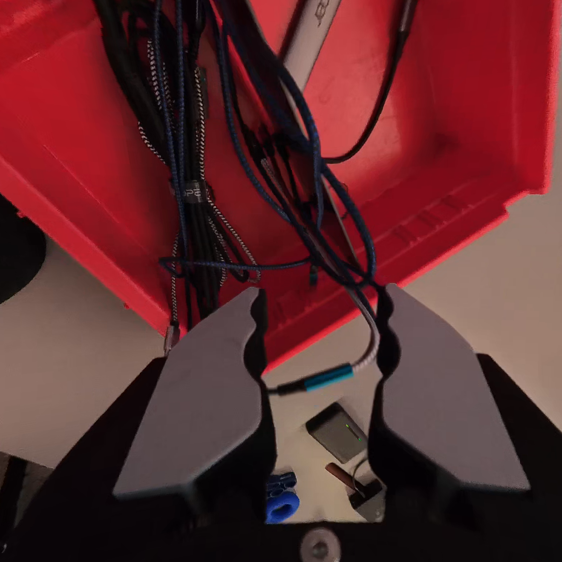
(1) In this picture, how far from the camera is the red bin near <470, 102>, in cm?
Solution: 24.8 centimetres
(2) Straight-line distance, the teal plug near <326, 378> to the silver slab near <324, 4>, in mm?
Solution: 228 millimetres
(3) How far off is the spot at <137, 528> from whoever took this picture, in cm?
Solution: 5.7 centimetres
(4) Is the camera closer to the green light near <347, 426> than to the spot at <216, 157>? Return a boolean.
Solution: false
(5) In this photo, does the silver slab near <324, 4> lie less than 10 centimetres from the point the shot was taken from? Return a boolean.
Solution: false
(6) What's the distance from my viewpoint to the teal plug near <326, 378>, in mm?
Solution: 164 millimetres
